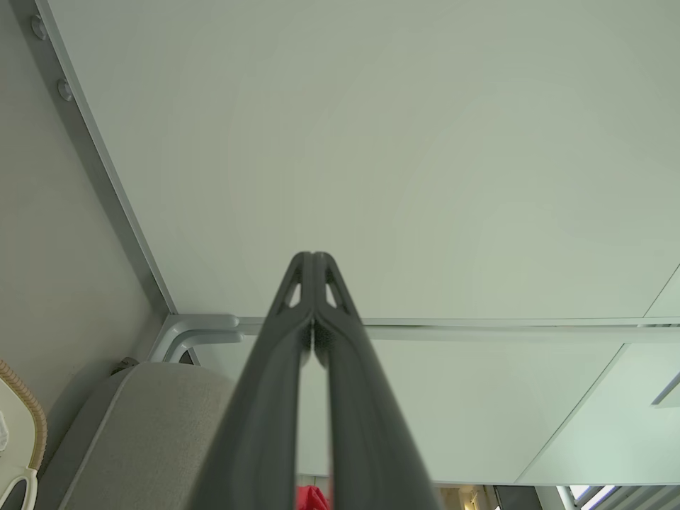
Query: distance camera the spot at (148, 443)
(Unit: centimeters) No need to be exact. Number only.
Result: 51
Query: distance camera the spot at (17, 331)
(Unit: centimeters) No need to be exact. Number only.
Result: 49
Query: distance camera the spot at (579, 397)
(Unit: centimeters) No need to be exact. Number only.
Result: 108
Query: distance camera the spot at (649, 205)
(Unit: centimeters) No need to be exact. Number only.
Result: 66
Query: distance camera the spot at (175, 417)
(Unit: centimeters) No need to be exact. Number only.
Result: 55
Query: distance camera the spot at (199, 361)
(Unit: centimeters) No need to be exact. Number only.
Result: 101
